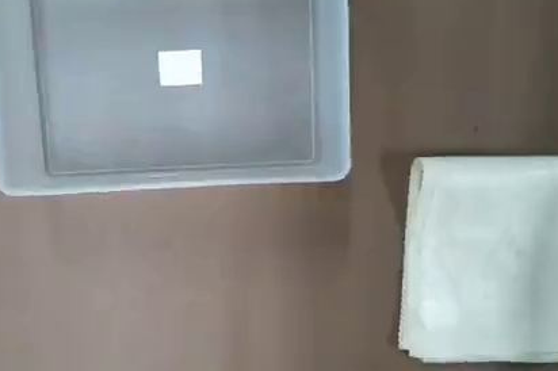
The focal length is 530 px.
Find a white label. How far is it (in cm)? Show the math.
Location: (180, 68)
Endpoints: (159, 69), (202, 67)
Size in the image = √((202 − 159)² + (69 − 67)²) = 43 px
True size ≈ 4.7 cm
Depth = focal length × true size ÷ size in the image = 530 × 4.7 ÷ 43 = 57.9 cm
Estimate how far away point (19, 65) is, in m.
0.522
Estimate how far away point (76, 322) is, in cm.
59.4
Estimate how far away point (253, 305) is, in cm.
59.5
